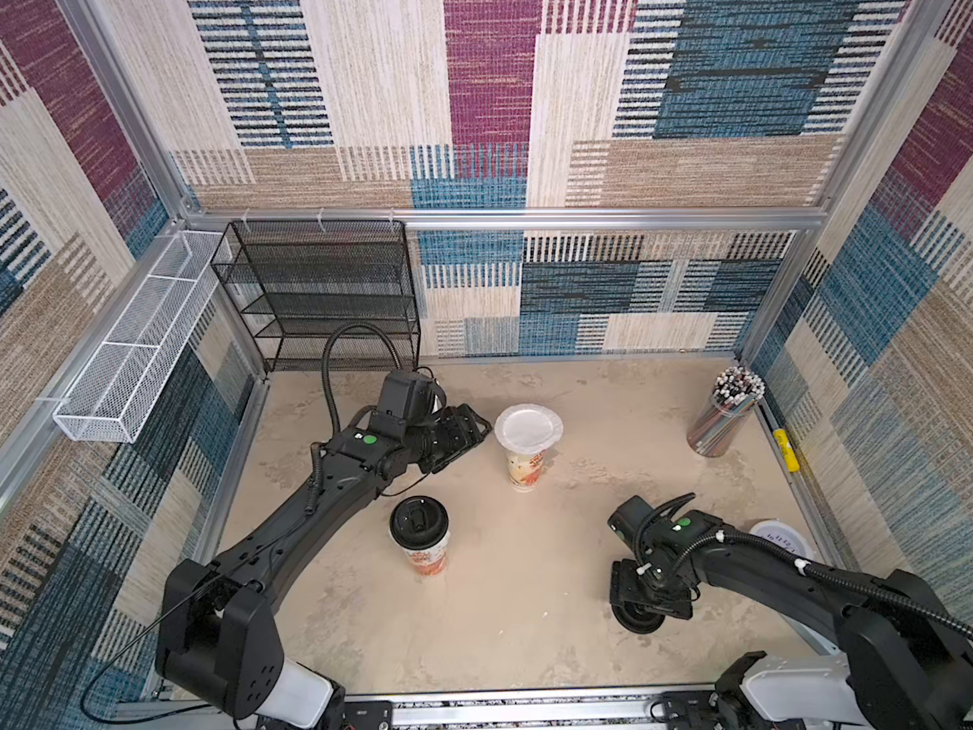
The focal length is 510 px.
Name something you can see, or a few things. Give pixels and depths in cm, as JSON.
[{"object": "black wire shelf rack", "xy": [300, 283], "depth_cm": 110.3}]
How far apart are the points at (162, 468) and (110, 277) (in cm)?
32.8
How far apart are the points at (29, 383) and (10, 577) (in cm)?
23.6
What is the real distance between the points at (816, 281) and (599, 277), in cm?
42.3
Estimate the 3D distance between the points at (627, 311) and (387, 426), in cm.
75.1
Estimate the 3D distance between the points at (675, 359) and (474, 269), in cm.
55.2
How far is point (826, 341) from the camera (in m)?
0.98
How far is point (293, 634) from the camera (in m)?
0.84
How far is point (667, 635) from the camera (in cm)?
84.5
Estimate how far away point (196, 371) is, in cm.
101.2
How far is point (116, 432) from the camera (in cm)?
65.0
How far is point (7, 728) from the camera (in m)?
0.60
